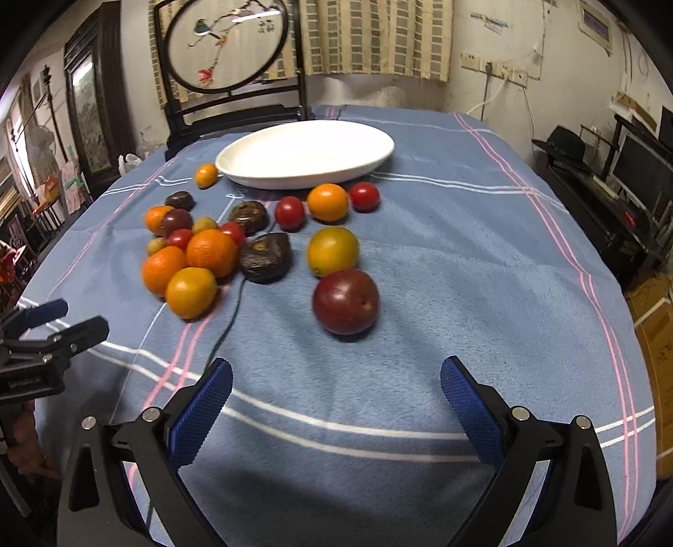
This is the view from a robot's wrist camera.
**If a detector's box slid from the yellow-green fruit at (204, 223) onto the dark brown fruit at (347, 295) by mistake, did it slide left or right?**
Right

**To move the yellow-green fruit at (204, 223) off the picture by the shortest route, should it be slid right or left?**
Left

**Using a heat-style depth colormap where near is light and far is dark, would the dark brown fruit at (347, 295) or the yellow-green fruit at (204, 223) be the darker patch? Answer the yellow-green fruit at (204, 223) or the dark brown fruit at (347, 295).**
The yellow-green fruit

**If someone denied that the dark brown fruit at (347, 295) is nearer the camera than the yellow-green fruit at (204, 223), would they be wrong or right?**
Wrong

